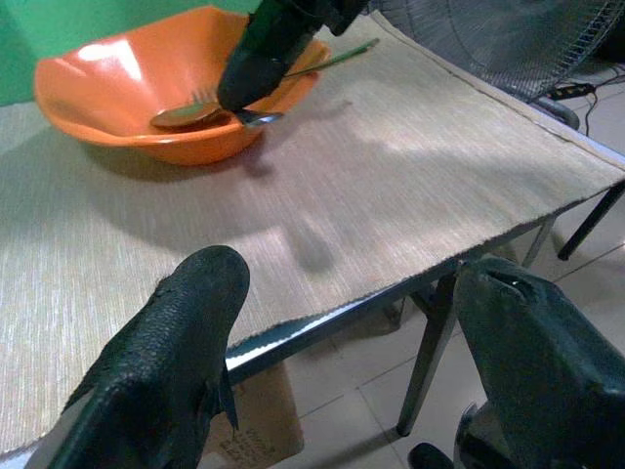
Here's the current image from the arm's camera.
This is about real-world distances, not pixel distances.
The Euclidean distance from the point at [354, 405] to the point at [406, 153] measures 64.7 cm.
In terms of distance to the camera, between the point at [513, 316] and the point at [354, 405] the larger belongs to the point at [354, 405].
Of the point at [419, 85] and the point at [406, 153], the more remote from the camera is the point at [419, 85].
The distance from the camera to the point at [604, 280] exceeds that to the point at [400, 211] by 71.2 cm.
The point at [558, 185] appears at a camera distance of 25.0 cm.
